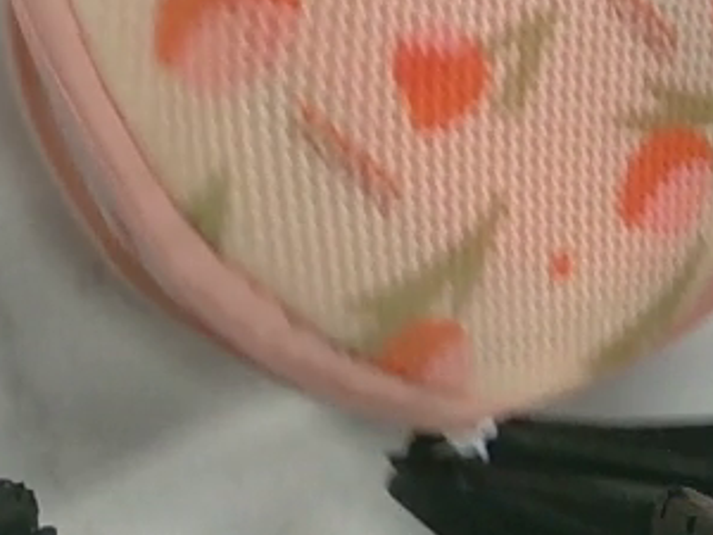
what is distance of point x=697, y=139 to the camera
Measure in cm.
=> 21.8 cm
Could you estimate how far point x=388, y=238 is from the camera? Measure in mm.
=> 177 mm
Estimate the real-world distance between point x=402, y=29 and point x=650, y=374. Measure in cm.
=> 16.2 cm
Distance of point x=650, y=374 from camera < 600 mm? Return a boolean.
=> true
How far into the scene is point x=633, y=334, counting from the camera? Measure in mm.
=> 212 mm
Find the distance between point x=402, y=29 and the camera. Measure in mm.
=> 176 mm
